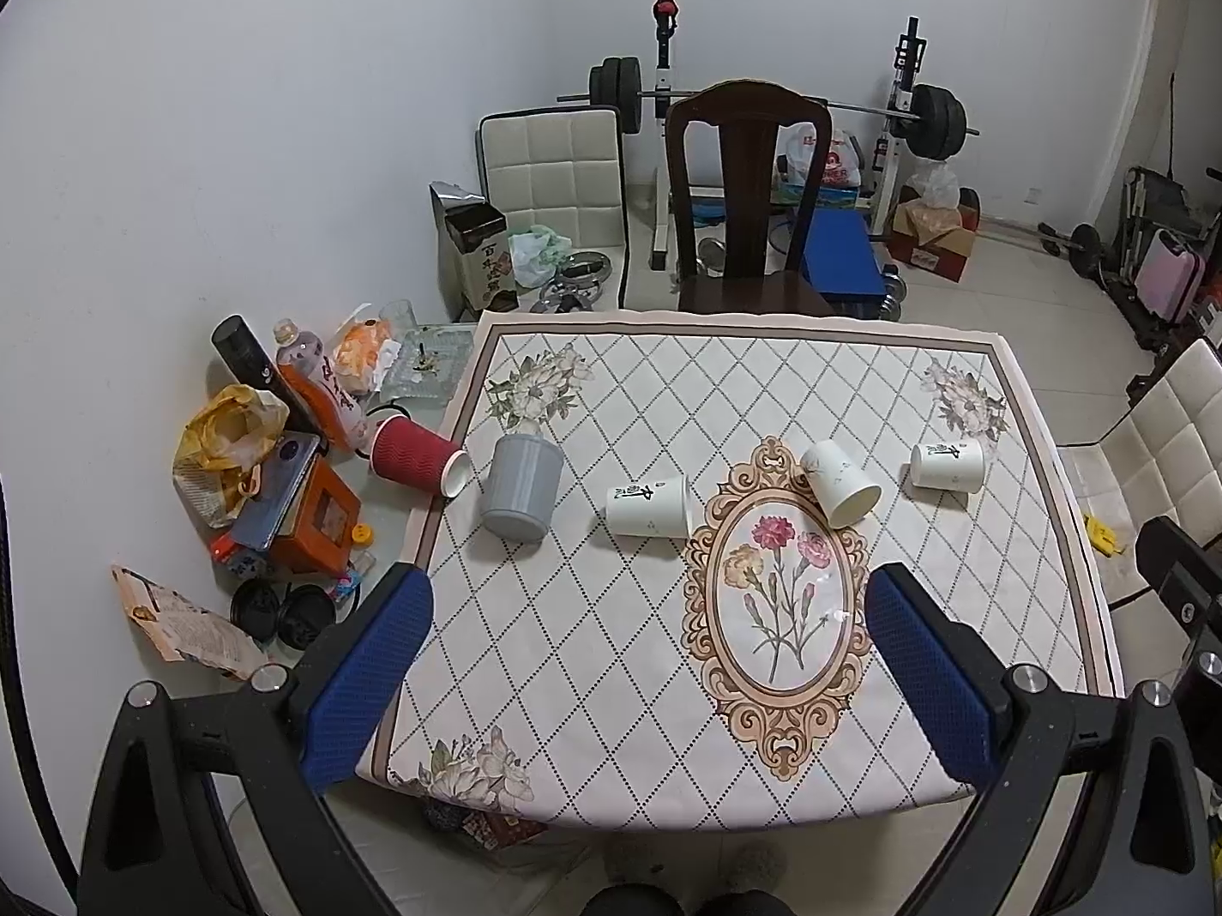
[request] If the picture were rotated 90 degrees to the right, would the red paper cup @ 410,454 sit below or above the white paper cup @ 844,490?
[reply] above
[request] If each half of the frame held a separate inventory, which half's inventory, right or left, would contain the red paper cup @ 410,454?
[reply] left
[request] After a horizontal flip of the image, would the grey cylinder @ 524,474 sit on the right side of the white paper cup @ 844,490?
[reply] yes
